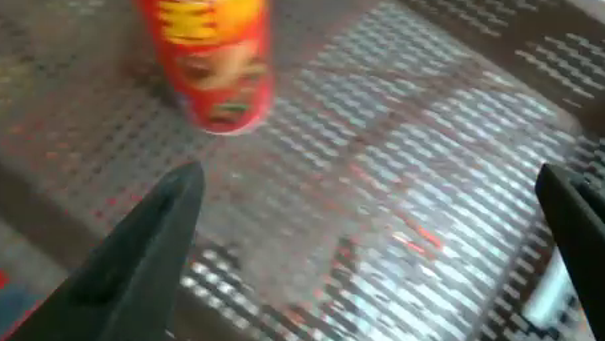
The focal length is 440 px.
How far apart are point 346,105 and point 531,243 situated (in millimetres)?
176

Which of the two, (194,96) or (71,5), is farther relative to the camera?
(71,5)

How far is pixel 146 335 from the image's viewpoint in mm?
89

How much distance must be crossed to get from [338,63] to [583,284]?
0.29 metres

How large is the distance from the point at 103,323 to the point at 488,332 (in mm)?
279

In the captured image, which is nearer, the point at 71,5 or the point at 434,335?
the point at 434,335

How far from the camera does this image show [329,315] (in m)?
0.29

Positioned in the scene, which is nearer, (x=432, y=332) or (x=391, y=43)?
(x=432, y=332)

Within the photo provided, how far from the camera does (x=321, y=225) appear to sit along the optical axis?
0.31 meters

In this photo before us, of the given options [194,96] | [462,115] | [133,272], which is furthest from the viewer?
[462,115]

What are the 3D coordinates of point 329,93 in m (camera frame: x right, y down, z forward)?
(0.022, -0.061, 0.348)

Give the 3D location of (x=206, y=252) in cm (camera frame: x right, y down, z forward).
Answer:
(-6.3, 5.5, 30.0)

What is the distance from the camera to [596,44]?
307 mm

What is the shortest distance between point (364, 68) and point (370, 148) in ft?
0.23

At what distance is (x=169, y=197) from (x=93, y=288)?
1.19 inches

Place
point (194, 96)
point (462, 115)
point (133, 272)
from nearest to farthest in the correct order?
1. point (133, 272)
2. point (194, 96)
3. point (462, 115)

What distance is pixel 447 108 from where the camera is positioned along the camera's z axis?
1.148 ft

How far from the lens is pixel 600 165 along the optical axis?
0.971 feet

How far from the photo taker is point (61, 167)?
0.31m

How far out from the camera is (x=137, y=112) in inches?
13.10

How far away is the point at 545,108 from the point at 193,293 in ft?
1.02

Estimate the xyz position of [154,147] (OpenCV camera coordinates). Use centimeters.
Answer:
(-10.4, -1.6, 32.5)

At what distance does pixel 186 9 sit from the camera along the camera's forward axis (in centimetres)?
19.7
